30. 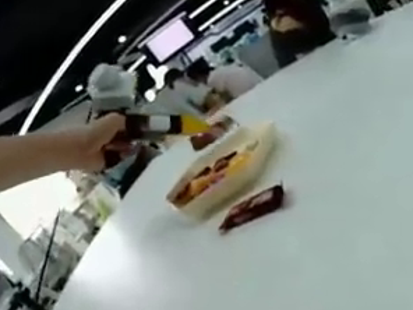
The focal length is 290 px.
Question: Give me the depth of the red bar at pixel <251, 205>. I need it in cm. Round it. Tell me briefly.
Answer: Depth: 31 centimetres.

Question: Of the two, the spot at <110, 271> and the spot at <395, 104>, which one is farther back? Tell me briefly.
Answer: It's the spot at <110, 271>.

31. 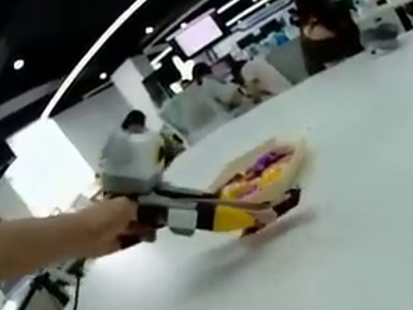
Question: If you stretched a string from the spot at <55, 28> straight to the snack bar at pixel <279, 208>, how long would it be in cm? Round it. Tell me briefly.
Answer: Around 430 centimetres.

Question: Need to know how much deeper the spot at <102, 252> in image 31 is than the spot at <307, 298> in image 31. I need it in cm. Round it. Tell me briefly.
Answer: The spot at <102, 252> in image 31 is 11 centimetres farther back.

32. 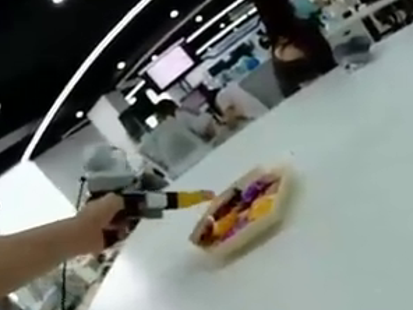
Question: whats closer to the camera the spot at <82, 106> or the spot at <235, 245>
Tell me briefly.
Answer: The spot at <235, 245>, it seems.

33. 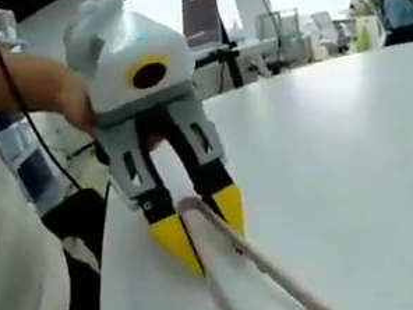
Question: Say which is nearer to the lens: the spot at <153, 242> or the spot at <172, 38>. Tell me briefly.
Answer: the spot at <172, 38>

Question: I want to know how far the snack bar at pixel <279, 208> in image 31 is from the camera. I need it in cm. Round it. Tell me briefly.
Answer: It's 33 centimetres away.

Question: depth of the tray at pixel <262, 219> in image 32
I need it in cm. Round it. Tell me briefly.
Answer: Somewhere near 39 centimetres.

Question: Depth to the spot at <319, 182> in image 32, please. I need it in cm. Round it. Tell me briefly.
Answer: 41 centimetres from the camera.

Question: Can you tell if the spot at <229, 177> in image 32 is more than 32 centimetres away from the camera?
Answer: yes

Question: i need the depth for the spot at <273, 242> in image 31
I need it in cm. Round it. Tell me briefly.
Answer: Around 33 centimetres.

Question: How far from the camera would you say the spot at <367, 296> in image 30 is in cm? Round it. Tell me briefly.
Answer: Somewhere near 14 centimetres.

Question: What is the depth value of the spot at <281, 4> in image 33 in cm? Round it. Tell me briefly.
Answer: The spot at <281, 4> in image 33 sits about 420 centimetres away.

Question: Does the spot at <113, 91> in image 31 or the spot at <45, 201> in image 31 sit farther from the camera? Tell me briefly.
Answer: My answer is the spot at <113, 91> in image 31.

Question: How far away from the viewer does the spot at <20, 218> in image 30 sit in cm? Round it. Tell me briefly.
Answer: 404 centimetres or so.

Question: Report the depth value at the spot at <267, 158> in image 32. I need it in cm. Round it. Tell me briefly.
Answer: About 67 centimetres.

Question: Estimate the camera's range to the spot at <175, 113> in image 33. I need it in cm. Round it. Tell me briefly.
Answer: It's 23 centimetres away.

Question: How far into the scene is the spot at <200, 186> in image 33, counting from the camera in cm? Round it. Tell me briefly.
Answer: Somewhere near 22 centimetres.

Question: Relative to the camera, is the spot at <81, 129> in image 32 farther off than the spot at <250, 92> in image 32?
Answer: yes

